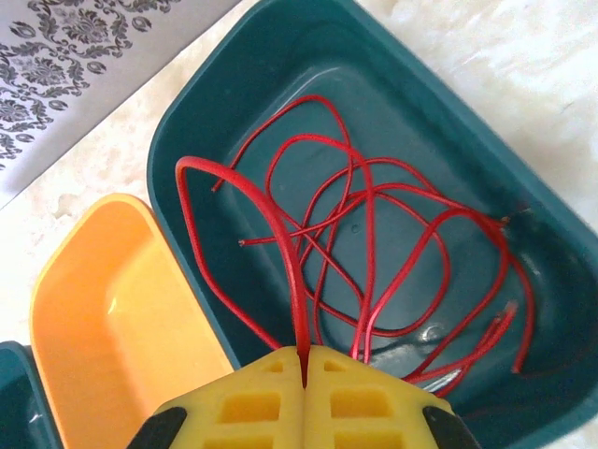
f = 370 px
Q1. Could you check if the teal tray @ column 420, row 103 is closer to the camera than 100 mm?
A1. no

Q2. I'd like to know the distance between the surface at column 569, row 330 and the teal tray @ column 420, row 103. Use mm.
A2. The actual distance between the surface at column 569, row 330 and the teal tray @ column 420, row 103 is close to 127 mm.

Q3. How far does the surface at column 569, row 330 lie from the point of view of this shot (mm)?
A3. From the lens, the surface at column 569, row 330 is about 166 mm away.

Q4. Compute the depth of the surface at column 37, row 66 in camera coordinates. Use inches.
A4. The surface at column 37, row 66 lies at roughly 11.7 in from the camera.

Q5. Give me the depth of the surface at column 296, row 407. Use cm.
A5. The surface at column 296, row 407 sits 6.4 cm from the camera.

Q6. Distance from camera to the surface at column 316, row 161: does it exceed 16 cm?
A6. yes

